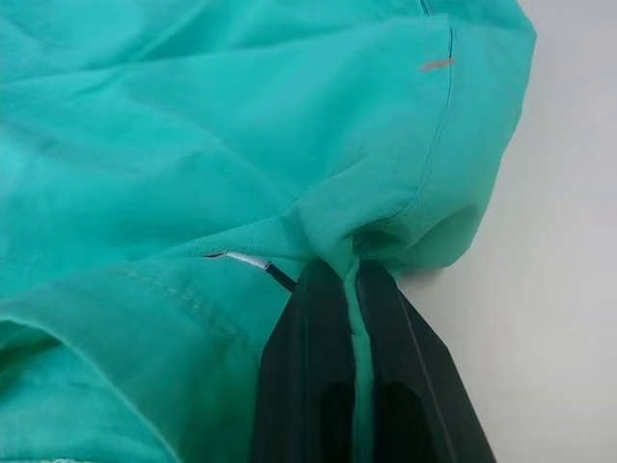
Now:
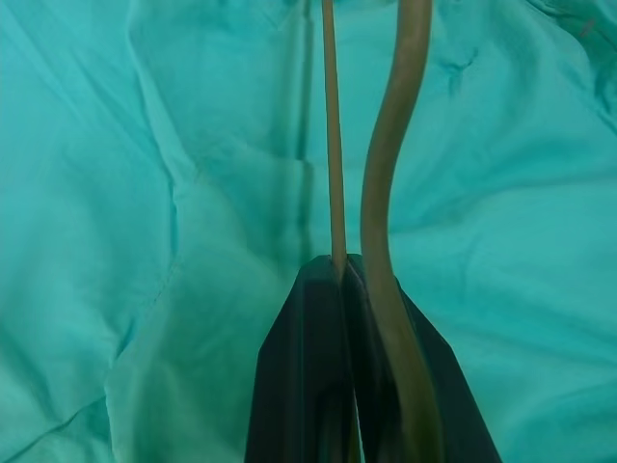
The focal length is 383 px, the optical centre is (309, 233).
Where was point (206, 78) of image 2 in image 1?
out of view
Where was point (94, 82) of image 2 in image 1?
out of view
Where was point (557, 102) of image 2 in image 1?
out of view
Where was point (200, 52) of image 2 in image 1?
out of view
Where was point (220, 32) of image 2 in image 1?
out of view
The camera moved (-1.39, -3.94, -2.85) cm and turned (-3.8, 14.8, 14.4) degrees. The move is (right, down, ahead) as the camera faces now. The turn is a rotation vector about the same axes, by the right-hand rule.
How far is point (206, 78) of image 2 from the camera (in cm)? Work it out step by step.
In image 1: out of view, so can't triangulate
Depth by eye ~ 17.1 cm
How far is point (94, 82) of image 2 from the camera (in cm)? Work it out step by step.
In image 1: out of view, so can't triangulate
Depth by eye ~ 17.2 cm
